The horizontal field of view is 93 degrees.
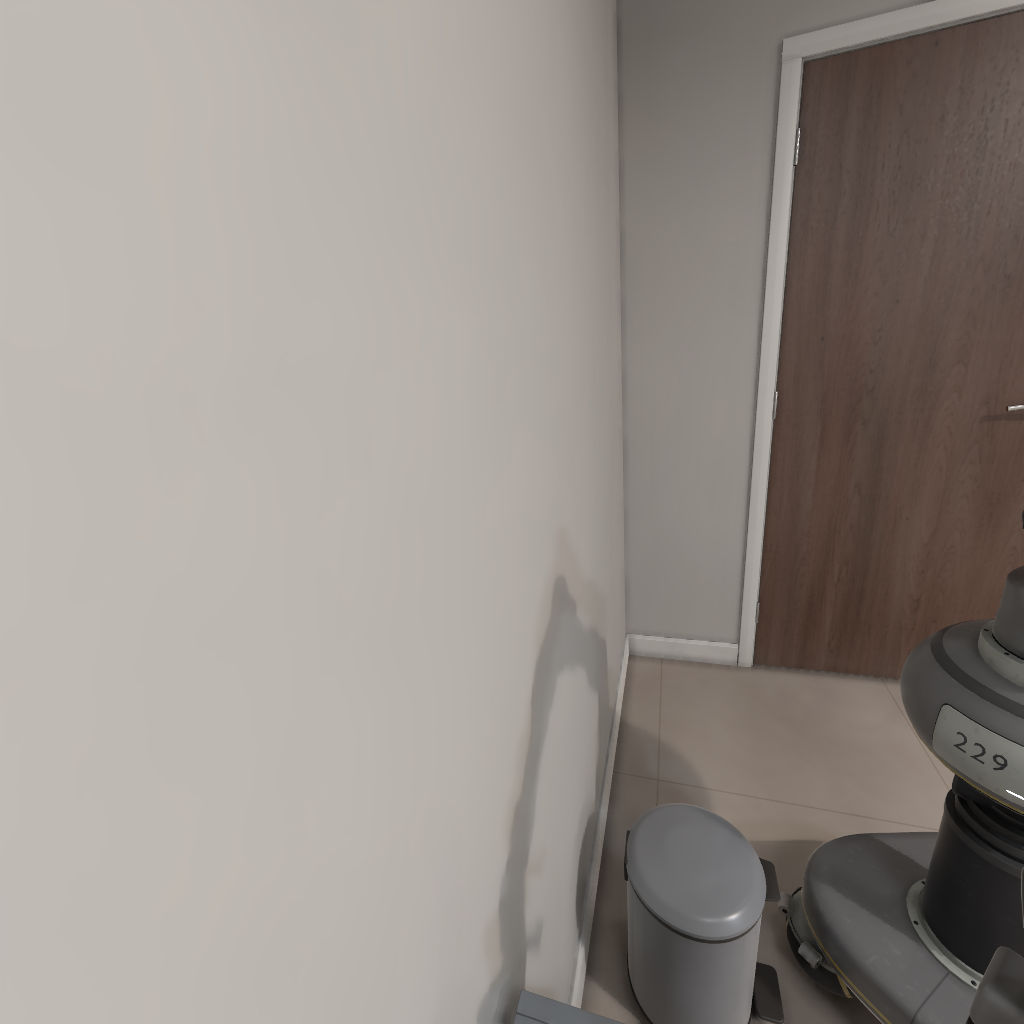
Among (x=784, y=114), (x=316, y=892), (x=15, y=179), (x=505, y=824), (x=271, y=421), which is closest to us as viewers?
(x=15, y=179)

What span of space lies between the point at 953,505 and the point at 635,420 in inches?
41.78

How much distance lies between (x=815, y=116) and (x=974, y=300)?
702 mm

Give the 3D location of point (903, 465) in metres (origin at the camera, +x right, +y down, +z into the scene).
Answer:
(1.289, -0.153, 1.594)

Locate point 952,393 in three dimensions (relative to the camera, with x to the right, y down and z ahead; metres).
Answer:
(1.358, -0.365, 1.493)

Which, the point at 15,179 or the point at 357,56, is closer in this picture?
the point at 15,179

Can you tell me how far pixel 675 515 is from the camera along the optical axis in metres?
1.870

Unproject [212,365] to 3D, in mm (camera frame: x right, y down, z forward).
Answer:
(-118, -58, 190)

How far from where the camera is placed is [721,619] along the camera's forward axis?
1.954 m

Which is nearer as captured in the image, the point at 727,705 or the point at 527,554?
the point at 527,554

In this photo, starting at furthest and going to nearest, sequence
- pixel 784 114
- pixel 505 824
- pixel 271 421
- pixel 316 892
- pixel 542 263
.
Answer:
pixel 784 114, pixel 542 263, pixel 505 824, pixel 316 892, pixel 271 421

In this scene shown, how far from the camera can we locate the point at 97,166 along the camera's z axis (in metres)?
0.151

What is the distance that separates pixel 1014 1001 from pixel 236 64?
629 millimetres

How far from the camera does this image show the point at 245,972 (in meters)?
0.210

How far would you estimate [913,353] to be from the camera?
1.489 m

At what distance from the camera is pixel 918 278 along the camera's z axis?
1427mm

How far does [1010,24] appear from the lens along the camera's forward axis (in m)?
1.214

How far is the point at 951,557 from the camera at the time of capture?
164.0 cm

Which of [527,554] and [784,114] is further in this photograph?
[784,114]

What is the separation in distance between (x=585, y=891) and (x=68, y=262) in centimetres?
140.7

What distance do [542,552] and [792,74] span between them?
5.304ft

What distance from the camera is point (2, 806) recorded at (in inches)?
5.20

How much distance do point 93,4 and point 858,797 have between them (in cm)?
194.7
